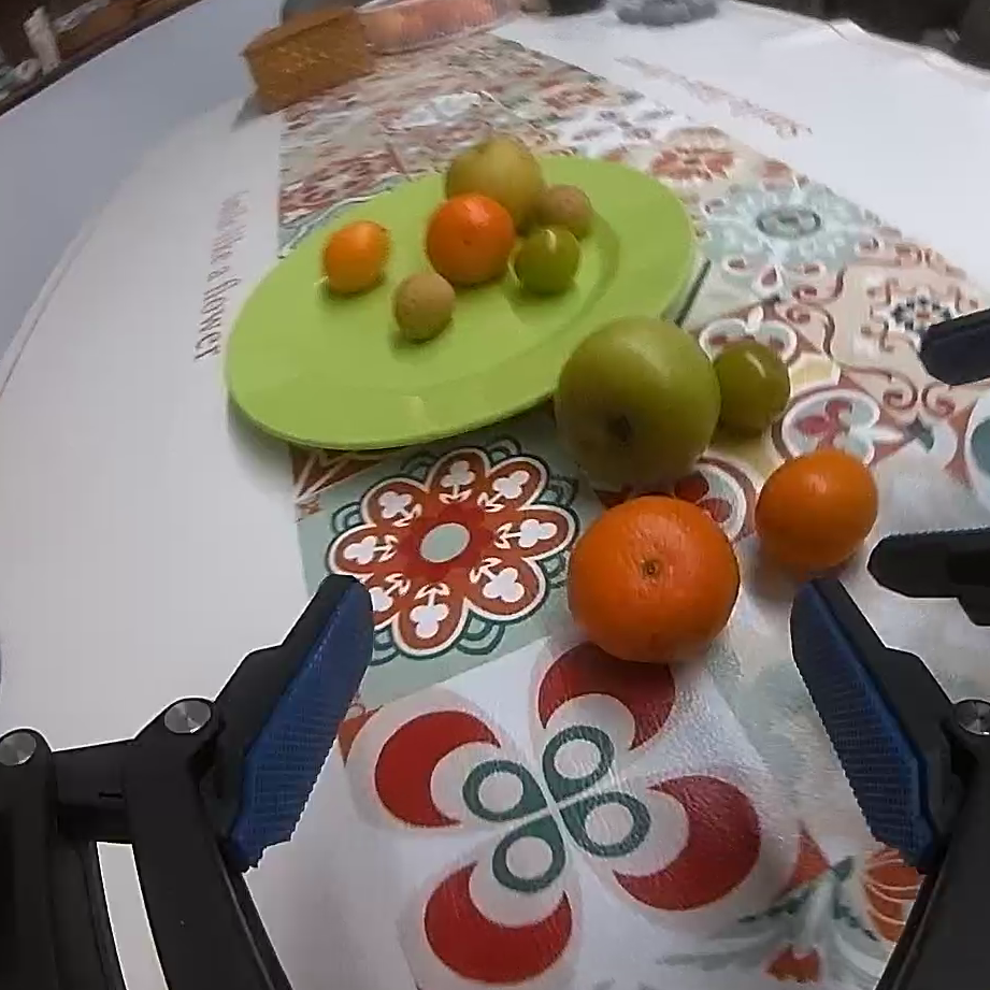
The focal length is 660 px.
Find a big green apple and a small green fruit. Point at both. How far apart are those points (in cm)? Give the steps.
Big green apple: at (640, 396), depth ≈ 17.6 cm
Small green fruit: at (544, 260), depth ≈ 26.5 cm
Difference across the image ≈ 6.5 cm
Depth difference = 26.5 - 17.6 = 8.9 cm
Distance = √(difference across the image² + depth difference²) = √(6.5² + 8.9²) = 11.0 cm
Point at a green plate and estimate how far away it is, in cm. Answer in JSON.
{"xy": [317, 367], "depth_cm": 26.9}
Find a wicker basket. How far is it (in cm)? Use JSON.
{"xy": [317, 52], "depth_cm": 70.4}
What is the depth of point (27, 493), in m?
0.266
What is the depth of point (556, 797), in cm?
14.0
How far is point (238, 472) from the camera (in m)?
0.244
